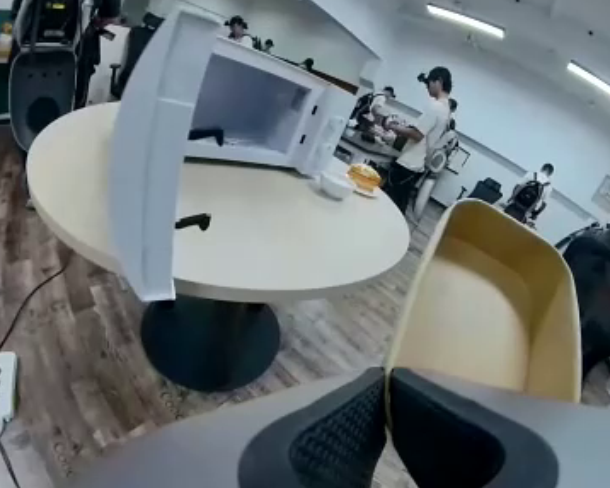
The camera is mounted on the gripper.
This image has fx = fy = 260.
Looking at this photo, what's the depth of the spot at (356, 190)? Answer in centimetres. 76 centimeters
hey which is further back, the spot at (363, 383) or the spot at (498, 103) the spot at (498, 103)
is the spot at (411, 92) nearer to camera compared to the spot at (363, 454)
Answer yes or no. no
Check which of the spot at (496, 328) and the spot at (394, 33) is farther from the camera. the spot at (394, 33)
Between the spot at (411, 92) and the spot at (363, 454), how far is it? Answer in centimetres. 529 centimeters
